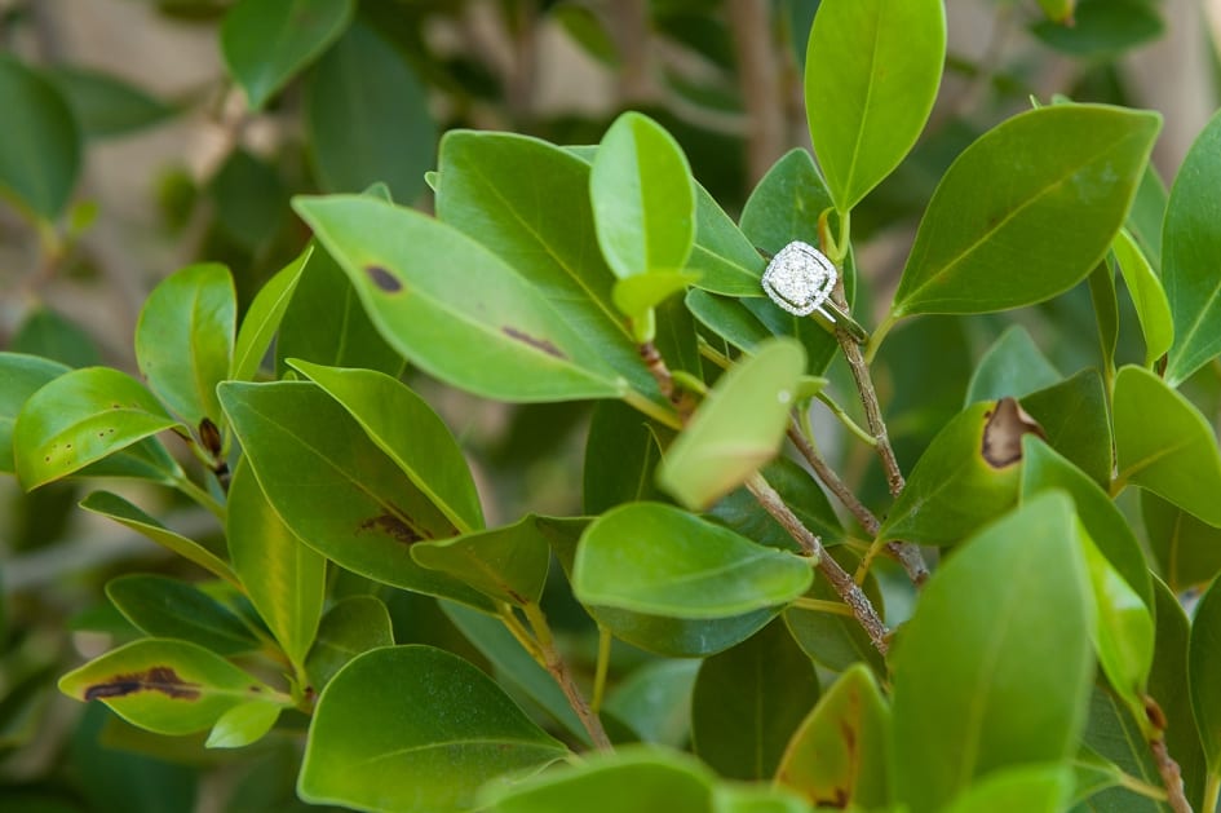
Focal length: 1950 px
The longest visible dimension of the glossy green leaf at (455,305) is 5 cm.
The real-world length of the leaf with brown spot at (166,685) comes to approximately 4 cm.
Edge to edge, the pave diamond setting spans 1 cm.
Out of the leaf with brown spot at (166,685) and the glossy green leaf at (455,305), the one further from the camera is the leaf with brown spot.
